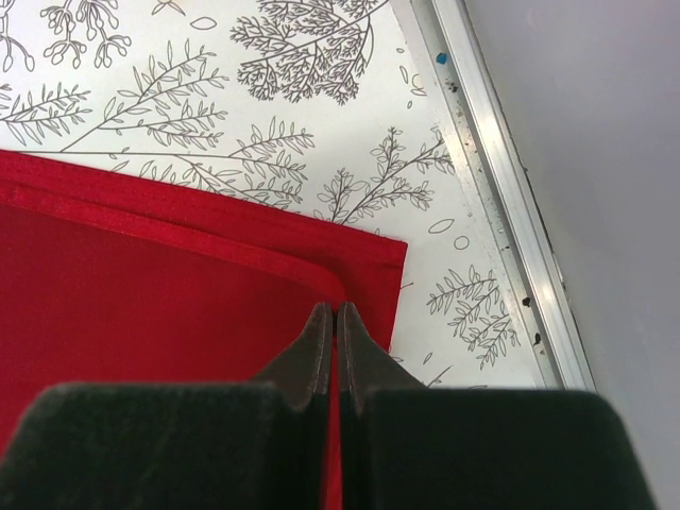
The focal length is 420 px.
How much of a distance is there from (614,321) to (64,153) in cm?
23.6

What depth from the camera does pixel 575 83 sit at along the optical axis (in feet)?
0.503

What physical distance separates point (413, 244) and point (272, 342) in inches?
2.75

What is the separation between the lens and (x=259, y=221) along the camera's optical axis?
164mm

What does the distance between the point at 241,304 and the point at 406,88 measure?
108 millimetres

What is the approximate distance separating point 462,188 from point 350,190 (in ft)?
0.159

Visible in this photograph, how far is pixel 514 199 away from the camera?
190 mm

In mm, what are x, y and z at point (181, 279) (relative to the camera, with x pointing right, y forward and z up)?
(-61, 161, -8)

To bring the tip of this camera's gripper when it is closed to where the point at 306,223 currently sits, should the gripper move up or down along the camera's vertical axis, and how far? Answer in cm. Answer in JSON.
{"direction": "up", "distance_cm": 3.3}

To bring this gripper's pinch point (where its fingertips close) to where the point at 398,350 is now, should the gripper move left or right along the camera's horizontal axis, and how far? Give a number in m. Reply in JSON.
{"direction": "right", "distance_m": 0.026}

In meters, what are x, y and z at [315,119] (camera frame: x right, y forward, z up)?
(-0.010, 0.164, 0.055)

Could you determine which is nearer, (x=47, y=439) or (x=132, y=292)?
(x=47, y=439)

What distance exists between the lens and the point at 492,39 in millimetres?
179

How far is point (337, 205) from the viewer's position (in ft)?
0.552

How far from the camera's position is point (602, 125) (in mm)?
149

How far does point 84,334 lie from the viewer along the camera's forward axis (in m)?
0.160

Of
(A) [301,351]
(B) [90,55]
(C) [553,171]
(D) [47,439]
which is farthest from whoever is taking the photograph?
(C) [553,171]

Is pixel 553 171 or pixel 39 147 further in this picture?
pixel 553 171

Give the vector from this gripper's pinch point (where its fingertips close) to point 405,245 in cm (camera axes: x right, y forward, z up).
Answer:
(2.8, 2.2, 2.5)

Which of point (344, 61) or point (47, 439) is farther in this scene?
point (344, 61)

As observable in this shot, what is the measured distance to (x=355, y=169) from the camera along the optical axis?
0.549ft

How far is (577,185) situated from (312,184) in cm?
10.9

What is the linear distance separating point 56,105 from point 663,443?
287 millimetres

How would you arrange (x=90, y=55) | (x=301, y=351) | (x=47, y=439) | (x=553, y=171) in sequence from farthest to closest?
(x=553, y=171)
(x=90, y=55)
(x=301, y=351)
(x=47, y=439)

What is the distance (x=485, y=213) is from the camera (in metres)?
0.190

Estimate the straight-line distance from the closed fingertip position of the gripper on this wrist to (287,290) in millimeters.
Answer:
26

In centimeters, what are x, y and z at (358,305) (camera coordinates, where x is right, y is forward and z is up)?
(0.7, 17.1, -1.9)
